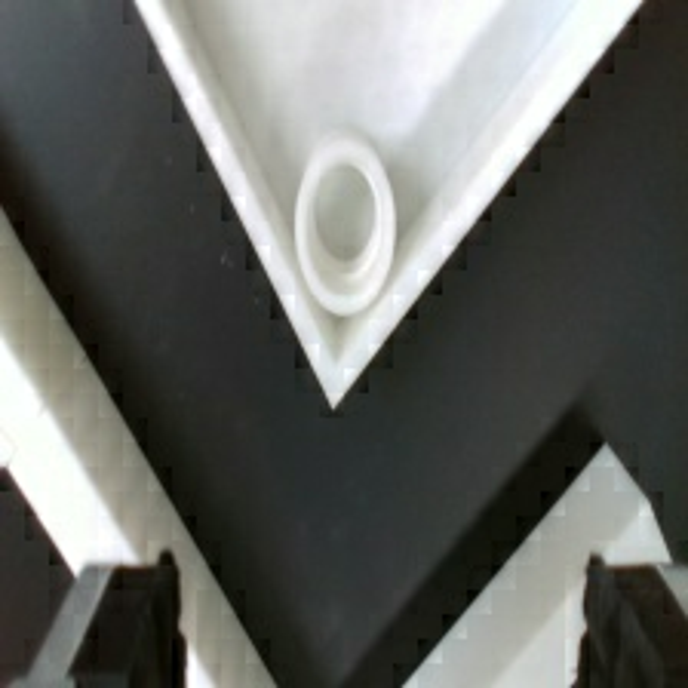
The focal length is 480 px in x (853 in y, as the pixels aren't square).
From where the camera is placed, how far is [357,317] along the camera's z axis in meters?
0.163

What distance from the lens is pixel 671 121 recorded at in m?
0.181

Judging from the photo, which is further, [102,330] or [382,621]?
[382,621]

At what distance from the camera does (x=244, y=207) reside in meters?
0.149

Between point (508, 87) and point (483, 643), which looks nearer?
point (508, 87)

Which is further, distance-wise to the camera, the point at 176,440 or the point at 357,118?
the point at 176,440

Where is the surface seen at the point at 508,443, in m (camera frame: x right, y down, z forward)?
(0.065, 0.024, 0.199)

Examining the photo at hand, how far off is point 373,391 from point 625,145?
0.352 ft

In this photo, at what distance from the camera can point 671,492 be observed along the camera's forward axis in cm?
20.7

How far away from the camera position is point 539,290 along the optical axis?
18.9cm

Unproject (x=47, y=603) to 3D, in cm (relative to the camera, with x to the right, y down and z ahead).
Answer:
(-12.7, 6.3, 20.5)

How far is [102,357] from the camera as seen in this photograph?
18.7 centimetres

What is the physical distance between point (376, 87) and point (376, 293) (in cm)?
4.2

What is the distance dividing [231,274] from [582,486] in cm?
14.5

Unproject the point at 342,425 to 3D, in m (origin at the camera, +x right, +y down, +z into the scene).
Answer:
(-0.003, 0.020, 0.195)

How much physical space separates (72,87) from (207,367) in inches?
2.83

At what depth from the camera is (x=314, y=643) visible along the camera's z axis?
0.696 ft

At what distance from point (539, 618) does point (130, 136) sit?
17.9cm

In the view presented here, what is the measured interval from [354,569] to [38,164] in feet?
0.489

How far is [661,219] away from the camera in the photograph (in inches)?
7.35

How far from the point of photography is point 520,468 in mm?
202
